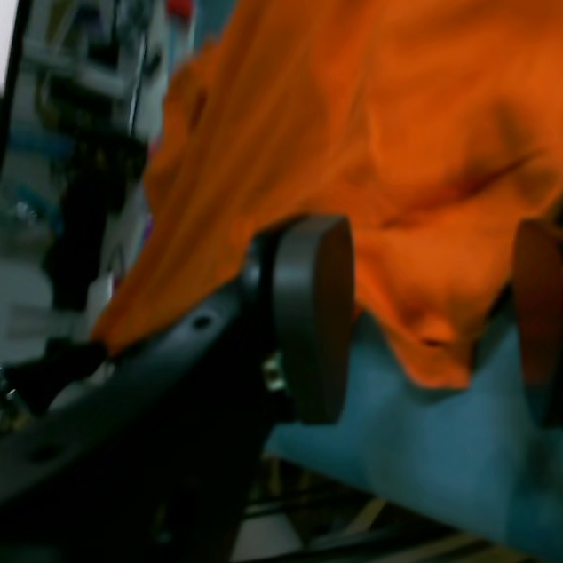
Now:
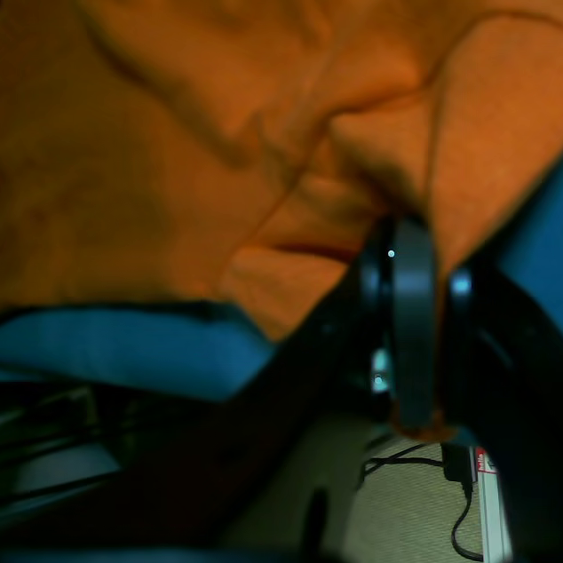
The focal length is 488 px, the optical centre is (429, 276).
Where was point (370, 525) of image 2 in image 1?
out of view
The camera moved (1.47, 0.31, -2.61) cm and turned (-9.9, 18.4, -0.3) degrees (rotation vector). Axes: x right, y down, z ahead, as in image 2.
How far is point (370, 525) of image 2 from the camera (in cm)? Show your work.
Match in image 1: out of view, so can't triangulate
Depth by eye ≈ 106.3 cm
